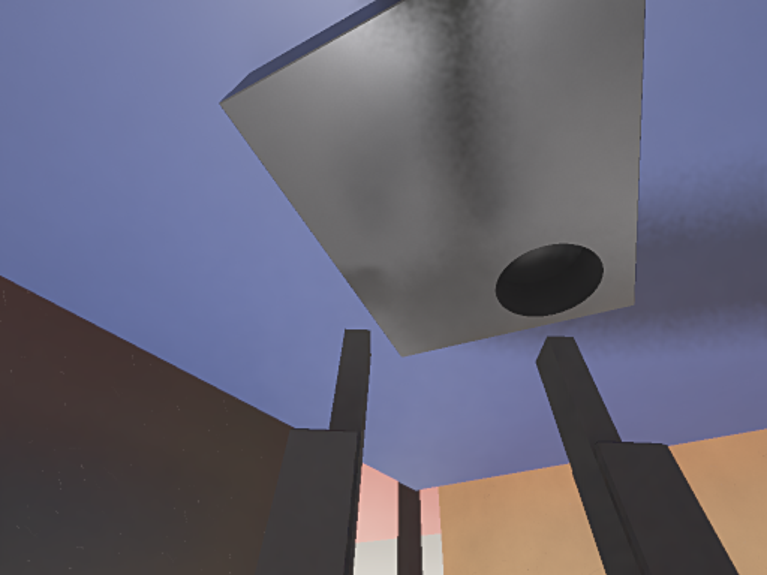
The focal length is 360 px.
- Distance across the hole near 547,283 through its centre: 51 mm
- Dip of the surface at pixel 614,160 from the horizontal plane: 0 deg
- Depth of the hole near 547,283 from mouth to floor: 26 mm
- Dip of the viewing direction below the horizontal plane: 45 deg
